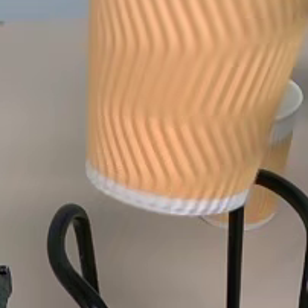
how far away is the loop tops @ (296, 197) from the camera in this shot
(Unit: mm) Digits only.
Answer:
213
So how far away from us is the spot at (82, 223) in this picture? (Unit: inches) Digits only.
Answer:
8.8
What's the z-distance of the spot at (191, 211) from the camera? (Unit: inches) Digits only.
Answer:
7.5
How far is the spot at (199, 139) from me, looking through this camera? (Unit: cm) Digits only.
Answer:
18.2
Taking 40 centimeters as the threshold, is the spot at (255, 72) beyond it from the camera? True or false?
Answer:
False.
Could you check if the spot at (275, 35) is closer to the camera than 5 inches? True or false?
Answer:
False.
